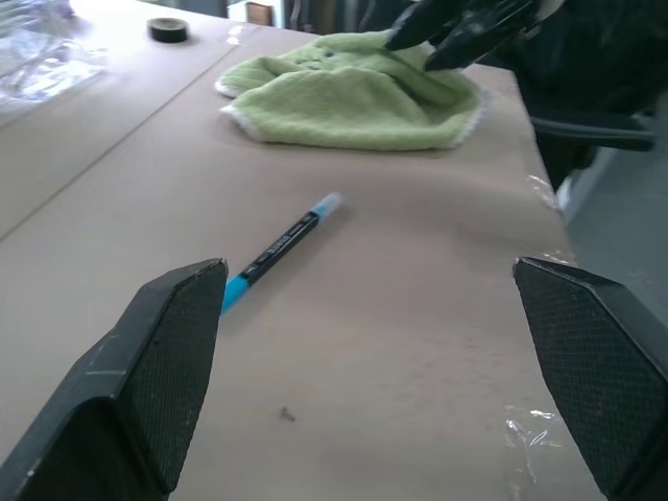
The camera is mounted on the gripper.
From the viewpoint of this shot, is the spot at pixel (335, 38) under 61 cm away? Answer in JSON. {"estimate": true}
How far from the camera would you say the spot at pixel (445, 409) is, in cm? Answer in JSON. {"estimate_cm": 20.1}
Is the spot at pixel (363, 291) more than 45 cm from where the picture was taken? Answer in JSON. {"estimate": false}
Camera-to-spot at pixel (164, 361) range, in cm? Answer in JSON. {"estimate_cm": 6.6}
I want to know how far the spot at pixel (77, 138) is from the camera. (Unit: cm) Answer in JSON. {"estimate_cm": 33.8}
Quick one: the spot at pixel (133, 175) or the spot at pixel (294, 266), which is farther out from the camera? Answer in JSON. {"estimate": "spot at pixel (133, 175)"}
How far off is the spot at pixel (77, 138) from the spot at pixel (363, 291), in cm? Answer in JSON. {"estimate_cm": 27.5}
